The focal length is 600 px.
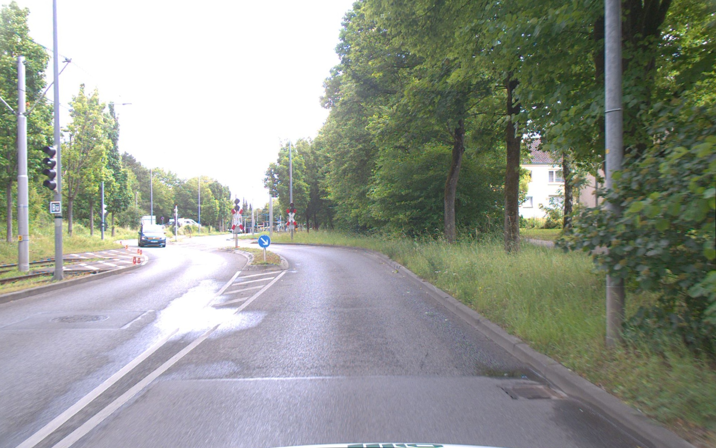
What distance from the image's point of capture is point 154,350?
7.17 m

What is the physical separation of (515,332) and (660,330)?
2.07 m

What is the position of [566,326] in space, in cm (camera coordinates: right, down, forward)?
(234, 117, 698)

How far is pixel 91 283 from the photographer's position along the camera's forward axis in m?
15.9

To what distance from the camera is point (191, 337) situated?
7.93 metres

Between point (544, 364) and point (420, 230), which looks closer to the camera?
point (544, 364)

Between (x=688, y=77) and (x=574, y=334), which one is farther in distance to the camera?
(x=688, y=77)

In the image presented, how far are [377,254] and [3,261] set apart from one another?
17.1 meters

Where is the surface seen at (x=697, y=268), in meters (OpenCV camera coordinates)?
(3.15, 0.43, 5.67)

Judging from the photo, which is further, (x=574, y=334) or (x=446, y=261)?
(x=446, y=261)

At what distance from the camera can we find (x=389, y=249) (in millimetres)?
21449

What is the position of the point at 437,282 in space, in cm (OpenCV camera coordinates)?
(160, 128, 1307)

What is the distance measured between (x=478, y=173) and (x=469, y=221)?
201 cm

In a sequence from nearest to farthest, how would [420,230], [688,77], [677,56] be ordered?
1. [688,77]
2. [677,56]
3. [420,230]

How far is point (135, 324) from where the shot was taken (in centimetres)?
896

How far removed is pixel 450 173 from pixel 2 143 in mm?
21663

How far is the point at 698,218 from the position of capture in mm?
5009

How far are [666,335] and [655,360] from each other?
50 cm

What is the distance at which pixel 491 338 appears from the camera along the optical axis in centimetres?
779

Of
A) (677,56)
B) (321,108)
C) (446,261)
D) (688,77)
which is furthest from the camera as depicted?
(321,108)

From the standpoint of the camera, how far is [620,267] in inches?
233

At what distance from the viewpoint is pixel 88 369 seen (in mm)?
6275

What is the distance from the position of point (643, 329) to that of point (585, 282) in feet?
12.0
